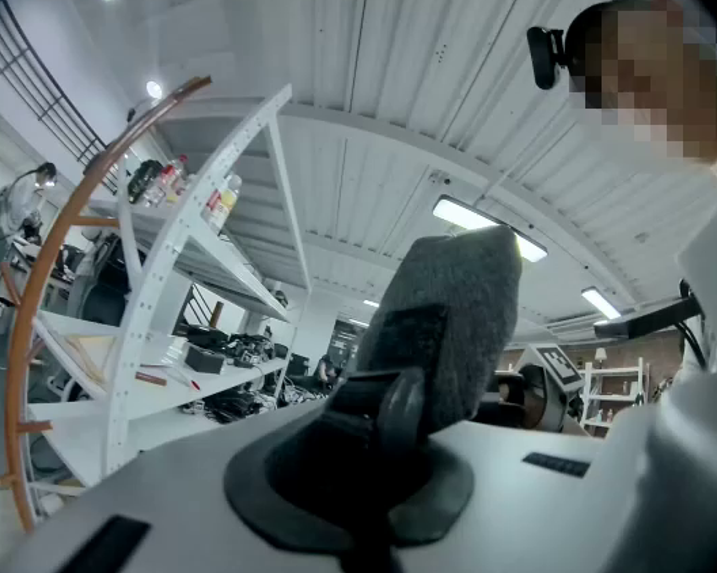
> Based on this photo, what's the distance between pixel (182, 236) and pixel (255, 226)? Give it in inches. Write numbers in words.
Thirty-six inches.
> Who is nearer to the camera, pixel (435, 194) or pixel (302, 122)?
Pixel (302, 122).
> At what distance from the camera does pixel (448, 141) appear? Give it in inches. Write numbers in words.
Fifty-two inches.
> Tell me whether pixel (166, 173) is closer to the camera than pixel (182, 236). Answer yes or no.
No.
